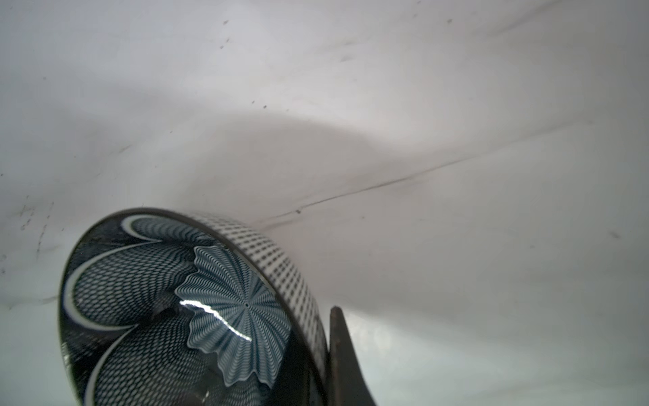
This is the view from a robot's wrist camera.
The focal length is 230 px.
Operator: closer one? pixel [266, 68] / pixel [99, 307]
A) pixel [266, 68]
B) pixel [99, 307]
Robot: B
Operator: closer one? pixel [225, 281] / pixel [71, 56]
A) pixel [71, 56]
B) pixel [225, 281]
Robot: B
Operator: closer one? pixel [64, 122] / pixel [152, 289]
A) pixel [64, 122]
B) pixel [152, 289]
Robot: B
Operator: At what distance from the camera does pixel [571, 243] appear?
A) 10.2 centimeters
B) 4.1 centimeters
C) 16.0 centimeters
D) 6.5 centimeters
Robot: A
Operator: Based on this photo, what's the distance between pixel [225, 281] and pixel [571, 243]?
A) 16.4 centimeters
B) 35.0 centimeters
Robot: A
Operator: What's the length of the vector from pixel [152, 289] to pixel [71, 56]?
A) 9.3 centimeters
B) 34.6 centimeters
C) 66.7 centimeters
D) 17.9 centimeters
Robot: D
